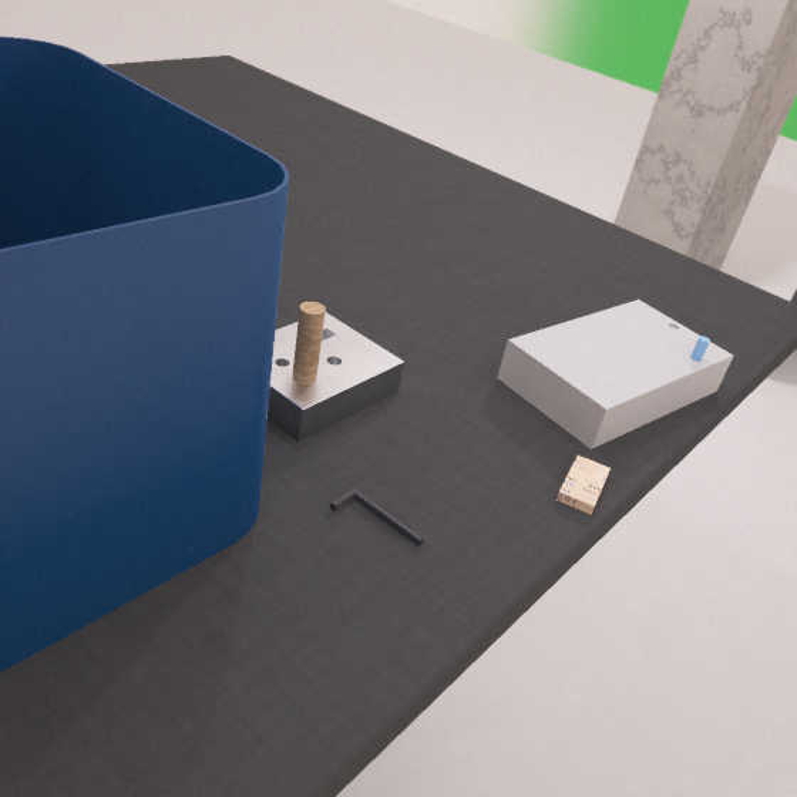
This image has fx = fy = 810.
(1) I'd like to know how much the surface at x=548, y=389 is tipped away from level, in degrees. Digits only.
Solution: 90
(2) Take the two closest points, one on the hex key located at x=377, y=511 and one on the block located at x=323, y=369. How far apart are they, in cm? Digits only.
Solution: 6.2
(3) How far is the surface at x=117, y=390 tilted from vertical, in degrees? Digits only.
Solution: 0
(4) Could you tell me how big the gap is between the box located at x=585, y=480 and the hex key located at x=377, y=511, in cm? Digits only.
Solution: 11.4
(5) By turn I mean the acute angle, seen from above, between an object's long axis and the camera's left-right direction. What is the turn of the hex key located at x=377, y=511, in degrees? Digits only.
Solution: 41
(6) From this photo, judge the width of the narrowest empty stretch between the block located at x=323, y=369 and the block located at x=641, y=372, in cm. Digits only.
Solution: 9.7
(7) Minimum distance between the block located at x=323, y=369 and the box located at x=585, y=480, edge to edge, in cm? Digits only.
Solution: 15.1
